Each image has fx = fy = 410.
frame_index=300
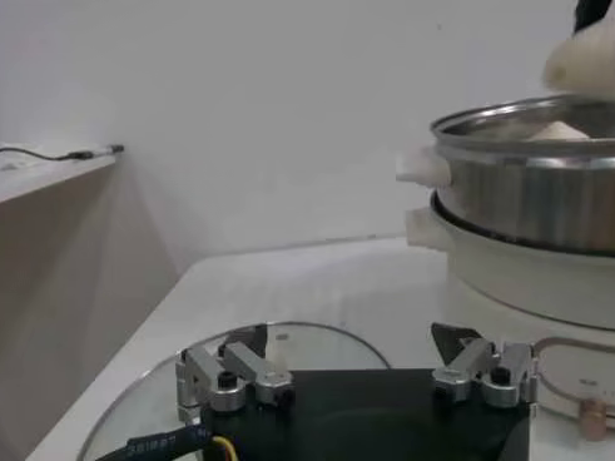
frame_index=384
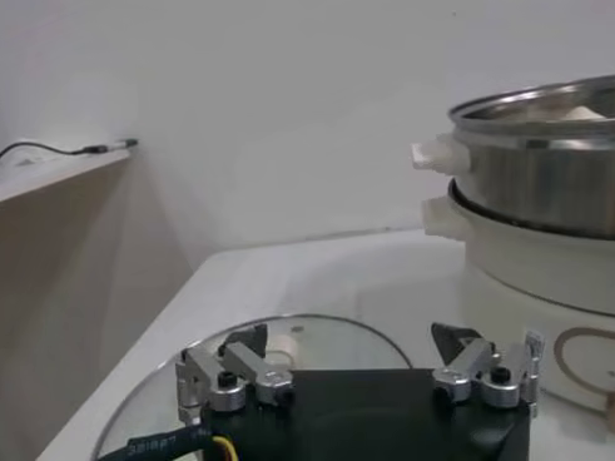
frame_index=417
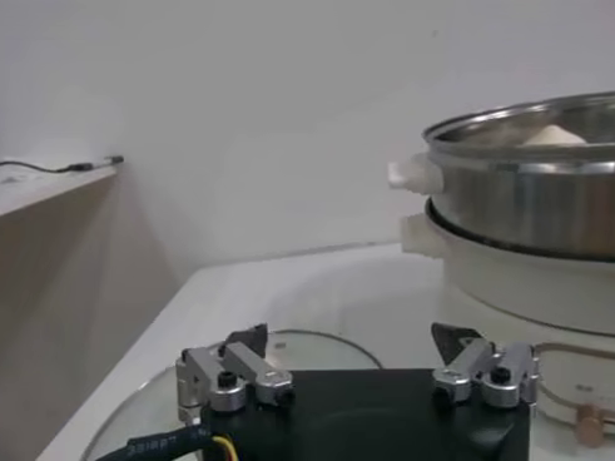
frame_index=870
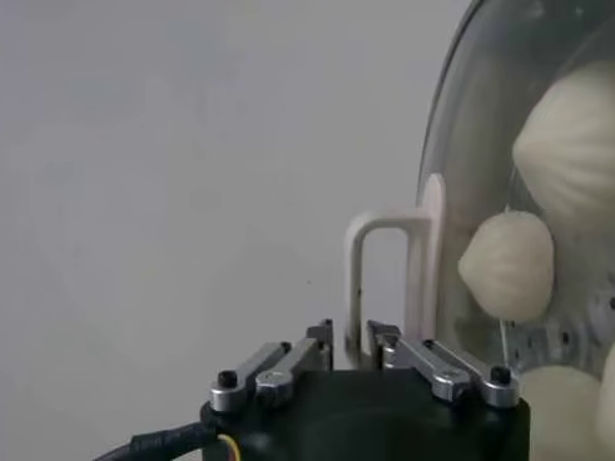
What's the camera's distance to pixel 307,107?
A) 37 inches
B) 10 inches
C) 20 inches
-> C) 20 inches
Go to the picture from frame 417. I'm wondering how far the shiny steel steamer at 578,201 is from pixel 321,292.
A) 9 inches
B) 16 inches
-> B) 16 inches
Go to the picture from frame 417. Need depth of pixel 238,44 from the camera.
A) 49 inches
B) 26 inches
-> B) 26 inches
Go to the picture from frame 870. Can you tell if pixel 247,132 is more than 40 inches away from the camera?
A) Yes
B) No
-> B) No
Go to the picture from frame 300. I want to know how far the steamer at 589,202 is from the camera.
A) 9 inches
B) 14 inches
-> A) 9 inches
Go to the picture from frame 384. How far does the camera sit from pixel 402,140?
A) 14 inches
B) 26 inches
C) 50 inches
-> B) 26 inches
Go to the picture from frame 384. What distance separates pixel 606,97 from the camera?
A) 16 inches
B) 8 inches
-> A) 16 inches
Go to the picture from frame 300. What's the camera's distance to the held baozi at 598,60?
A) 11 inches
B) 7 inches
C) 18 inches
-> A) 11 inches
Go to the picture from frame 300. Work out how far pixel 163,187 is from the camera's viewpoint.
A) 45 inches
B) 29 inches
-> B) 29 inches
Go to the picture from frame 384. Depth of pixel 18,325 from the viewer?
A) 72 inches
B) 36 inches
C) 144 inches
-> B) 36 inches
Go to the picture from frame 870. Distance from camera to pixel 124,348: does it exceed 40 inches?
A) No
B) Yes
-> A) No
